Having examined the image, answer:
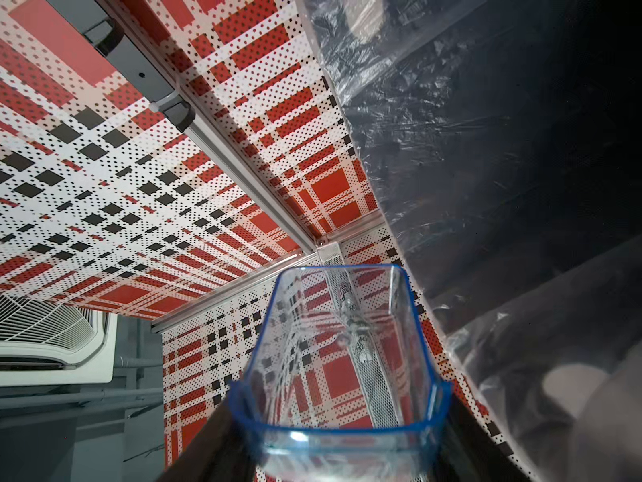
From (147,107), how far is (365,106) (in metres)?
0.278

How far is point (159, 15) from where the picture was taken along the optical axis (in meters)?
0.273

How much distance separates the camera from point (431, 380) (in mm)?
83

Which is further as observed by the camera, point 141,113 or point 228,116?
point 228,116

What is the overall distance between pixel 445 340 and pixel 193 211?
461 millimetres

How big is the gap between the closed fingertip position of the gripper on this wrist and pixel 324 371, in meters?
0.057

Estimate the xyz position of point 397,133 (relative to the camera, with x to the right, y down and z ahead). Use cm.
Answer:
(6.0, -7.8, 20.6)

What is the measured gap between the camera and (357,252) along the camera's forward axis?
685 mm

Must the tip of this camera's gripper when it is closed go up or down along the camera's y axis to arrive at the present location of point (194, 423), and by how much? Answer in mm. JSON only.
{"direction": "down", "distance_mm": 370}

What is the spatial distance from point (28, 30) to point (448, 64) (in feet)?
1.181

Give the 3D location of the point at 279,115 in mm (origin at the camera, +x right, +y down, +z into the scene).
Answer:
(-60, -172, 401)

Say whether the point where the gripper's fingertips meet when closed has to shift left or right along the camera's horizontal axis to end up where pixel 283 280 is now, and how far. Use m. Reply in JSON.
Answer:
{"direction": "left", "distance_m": 0.022}

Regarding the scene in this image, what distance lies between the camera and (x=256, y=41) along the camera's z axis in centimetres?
31.7

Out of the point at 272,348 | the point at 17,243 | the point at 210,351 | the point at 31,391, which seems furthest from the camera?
the point at 31,391

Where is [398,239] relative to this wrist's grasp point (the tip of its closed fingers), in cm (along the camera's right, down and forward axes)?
(5.6, -5.1, 11.7)

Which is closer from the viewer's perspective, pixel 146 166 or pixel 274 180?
pixel 146 166

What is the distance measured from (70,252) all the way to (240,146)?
1.135ft

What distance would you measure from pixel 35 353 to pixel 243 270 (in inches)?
64.38

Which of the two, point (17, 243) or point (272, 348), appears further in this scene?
point (17, 243)

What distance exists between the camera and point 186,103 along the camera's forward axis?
11.83 inches

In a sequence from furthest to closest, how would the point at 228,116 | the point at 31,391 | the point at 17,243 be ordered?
1. the point at 31,391
2. the point at 17,243
3. the point at 228,116

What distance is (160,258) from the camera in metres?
0.574

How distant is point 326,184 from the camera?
55.2 cm

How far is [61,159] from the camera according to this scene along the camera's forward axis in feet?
1.152

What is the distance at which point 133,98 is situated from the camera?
0.319 metres

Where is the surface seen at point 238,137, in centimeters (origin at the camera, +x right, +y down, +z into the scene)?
(-12.0, -14.3, 40.5)

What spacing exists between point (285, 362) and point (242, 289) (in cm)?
67.4
